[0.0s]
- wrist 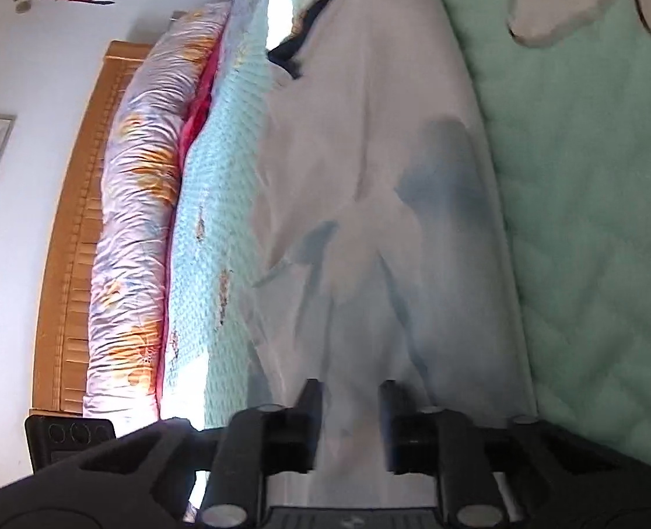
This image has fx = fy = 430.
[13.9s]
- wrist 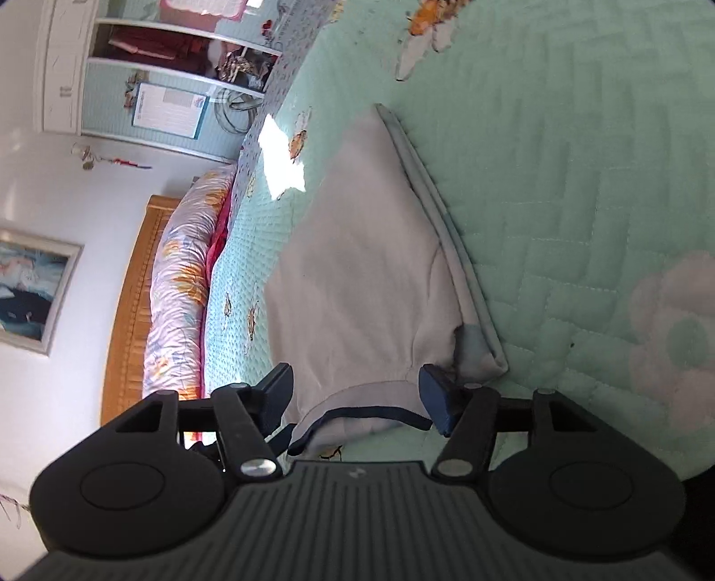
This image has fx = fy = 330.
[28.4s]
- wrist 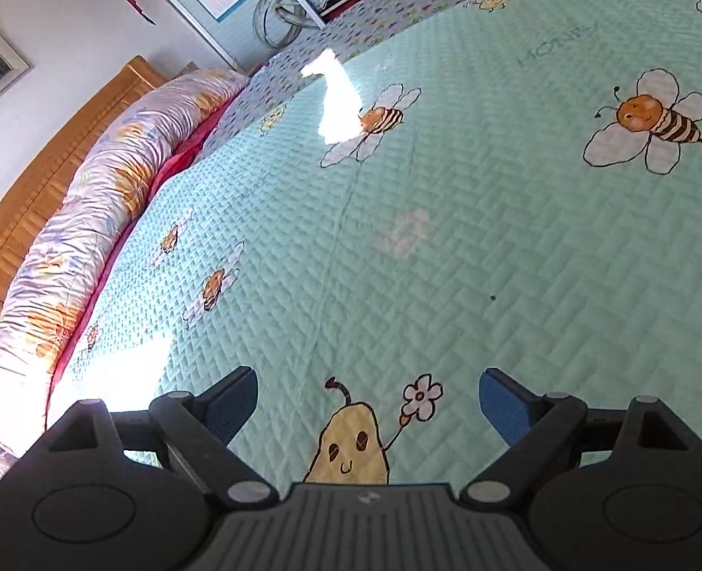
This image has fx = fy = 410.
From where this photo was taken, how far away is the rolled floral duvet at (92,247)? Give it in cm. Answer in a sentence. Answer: That's 99 centimetres.
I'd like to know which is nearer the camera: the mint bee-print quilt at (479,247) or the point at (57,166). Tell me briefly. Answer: the mint bee-print quilt at (479,247)
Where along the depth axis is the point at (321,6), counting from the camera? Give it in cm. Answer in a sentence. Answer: It's roughly 201 centimetres from the lens.
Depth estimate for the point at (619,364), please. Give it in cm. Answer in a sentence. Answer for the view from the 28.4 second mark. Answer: The depth is 18 centimetres.
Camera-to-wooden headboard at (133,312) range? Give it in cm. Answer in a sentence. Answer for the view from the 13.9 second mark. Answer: It's about 145 centimetres away.
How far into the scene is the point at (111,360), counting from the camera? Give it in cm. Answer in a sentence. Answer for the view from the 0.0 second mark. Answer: It's 106 centimetres away.
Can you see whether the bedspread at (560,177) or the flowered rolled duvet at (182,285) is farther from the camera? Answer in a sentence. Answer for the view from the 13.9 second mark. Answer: The flowered rolled duvet, it's more distant.
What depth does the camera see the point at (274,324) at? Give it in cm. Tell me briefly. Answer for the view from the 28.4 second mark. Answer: Looks like 39 centimetres.
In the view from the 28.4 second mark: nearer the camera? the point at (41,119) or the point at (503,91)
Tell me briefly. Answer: Should be the point at (503,91).
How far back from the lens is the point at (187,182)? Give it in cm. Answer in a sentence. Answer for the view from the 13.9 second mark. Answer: The depth is 224 centimetres.
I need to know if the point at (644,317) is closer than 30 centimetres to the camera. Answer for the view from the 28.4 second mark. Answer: yes
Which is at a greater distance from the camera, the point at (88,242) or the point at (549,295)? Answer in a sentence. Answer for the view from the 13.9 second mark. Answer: The point at (88,242) lies farther out.
